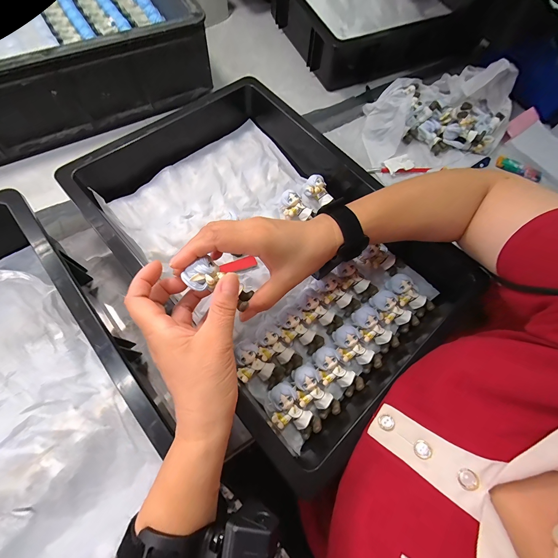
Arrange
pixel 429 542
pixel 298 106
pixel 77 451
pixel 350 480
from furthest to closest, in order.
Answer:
pixel 298 106 > pixel 77 451 > pixel 350 480 > pixel 429 542

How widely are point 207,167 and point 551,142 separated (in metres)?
0.534

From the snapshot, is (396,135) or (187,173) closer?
(187,173)

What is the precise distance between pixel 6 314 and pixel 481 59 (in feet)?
2.597

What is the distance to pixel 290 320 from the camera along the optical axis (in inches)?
12.24

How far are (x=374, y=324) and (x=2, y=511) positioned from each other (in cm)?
41.3

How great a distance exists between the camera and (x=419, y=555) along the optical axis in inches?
6.28

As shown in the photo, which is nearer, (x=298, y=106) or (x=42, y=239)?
(x=42, y=239)

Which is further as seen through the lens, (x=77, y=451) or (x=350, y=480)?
(x=77, y=451)

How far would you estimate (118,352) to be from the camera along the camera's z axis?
0.802 ft

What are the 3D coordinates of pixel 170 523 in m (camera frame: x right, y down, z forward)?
(-0.064, 0.145, 0.157)

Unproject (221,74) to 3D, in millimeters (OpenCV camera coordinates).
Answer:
(-113, -402, 518)

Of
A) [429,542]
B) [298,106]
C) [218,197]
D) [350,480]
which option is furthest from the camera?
[298,106]

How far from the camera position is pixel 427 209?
0.886 feet

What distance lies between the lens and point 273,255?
23.1 centimetres

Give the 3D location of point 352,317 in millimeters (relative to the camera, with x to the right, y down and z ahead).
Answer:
(93, 49, 336)

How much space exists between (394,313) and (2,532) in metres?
0.448

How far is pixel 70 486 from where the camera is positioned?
0.258 metres

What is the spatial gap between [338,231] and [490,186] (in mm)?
168

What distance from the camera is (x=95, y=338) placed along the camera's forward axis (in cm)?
24.4

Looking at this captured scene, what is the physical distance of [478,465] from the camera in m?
0.184

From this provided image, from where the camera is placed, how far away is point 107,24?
0.467 meters

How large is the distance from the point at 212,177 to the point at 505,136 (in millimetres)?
475
